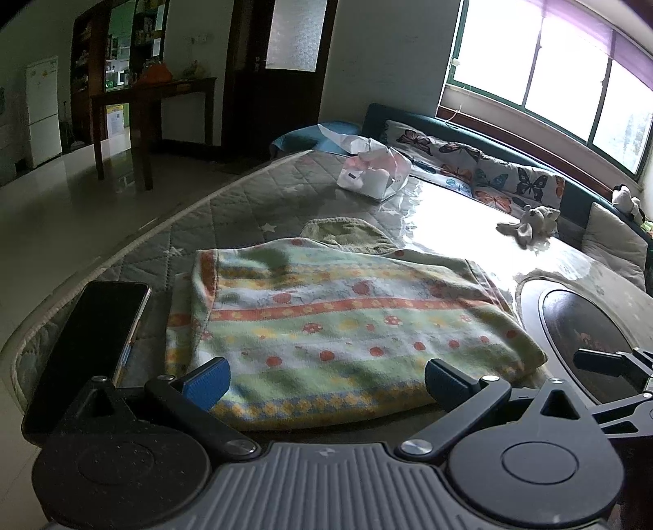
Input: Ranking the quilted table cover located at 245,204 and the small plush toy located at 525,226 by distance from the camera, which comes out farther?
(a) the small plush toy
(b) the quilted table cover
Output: a
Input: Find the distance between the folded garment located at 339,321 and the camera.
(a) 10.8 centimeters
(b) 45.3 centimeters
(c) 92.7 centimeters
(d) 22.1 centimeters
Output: d
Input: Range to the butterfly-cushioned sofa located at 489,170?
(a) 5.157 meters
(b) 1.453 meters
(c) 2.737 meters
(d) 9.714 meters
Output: b
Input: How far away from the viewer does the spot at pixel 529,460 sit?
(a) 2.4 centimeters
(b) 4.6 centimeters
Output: b
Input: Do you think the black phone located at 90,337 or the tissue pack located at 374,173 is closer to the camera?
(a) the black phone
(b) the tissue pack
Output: a
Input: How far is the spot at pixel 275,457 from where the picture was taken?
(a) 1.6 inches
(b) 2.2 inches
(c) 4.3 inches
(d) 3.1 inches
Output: b
